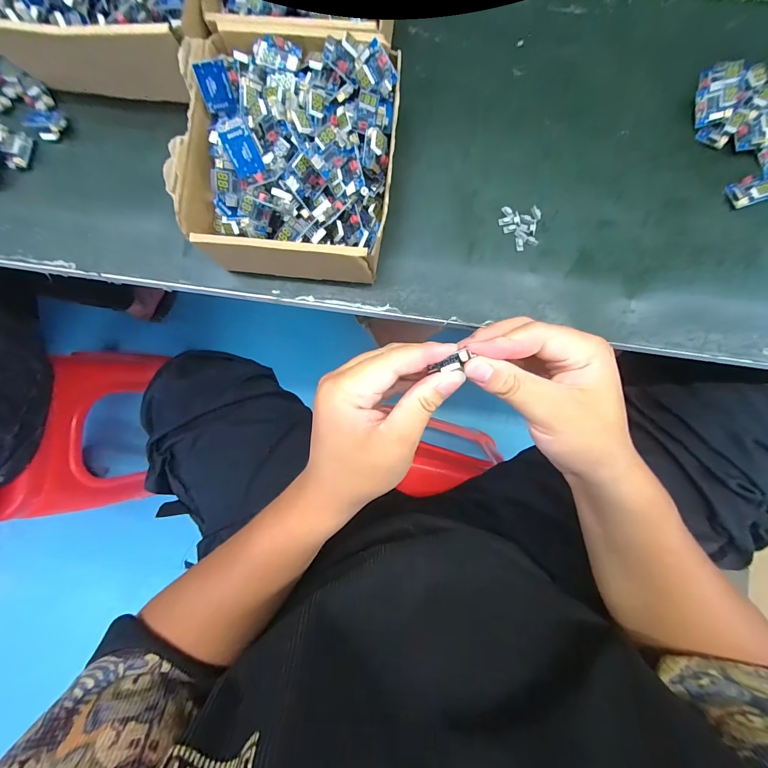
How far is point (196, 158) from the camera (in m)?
0.238
